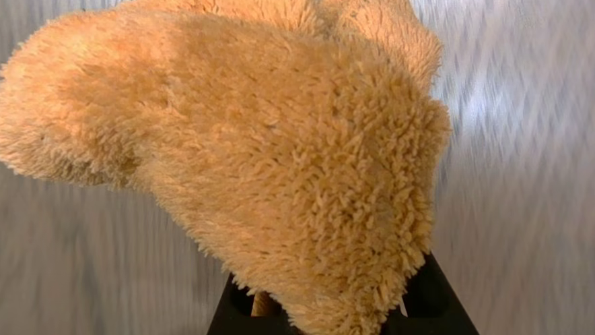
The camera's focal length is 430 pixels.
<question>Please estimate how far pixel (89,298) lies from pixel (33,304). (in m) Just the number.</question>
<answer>0.037</answer>
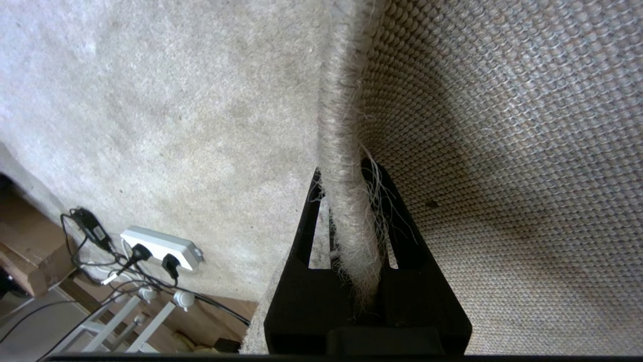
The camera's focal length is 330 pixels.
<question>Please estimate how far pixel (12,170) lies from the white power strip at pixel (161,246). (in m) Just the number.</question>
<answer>0.554</answer>
